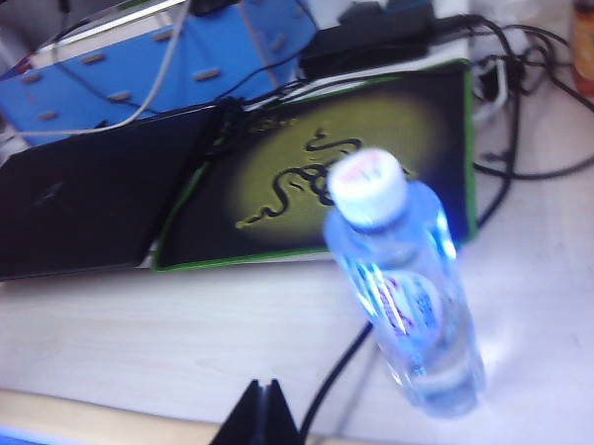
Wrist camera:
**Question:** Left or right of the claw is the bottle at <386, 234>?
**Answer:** The answer is right.

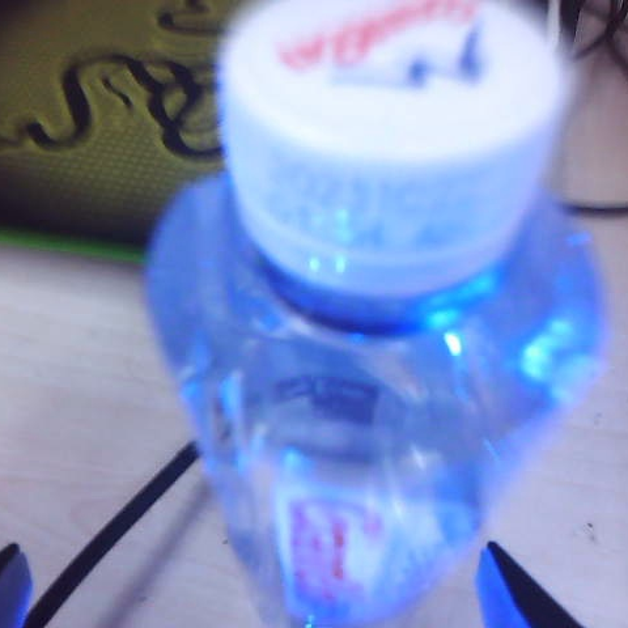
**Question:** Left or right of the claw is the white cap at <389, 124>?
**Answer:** The answer is right.

